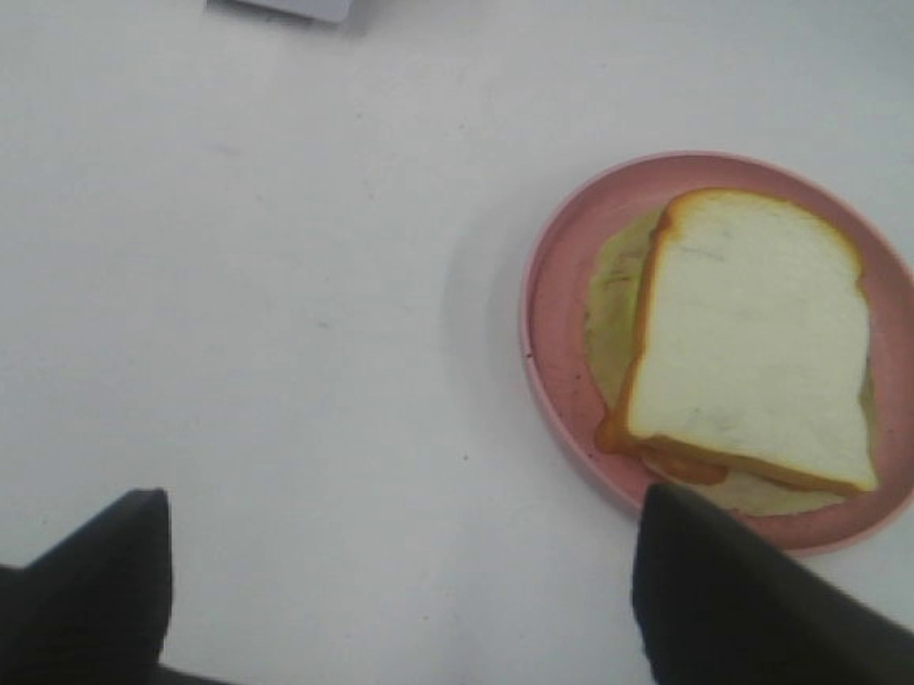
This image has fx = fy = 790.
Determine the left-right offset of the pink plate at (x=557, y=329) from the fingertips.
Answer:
right by 0.080 m
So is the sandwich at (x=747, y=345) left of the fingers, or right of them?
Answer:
right
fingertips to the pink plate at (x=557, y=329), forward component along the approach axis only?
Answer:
0.264 m
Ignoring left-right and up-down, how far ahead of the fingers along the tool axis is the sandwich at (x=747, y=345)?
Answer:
0.221 m
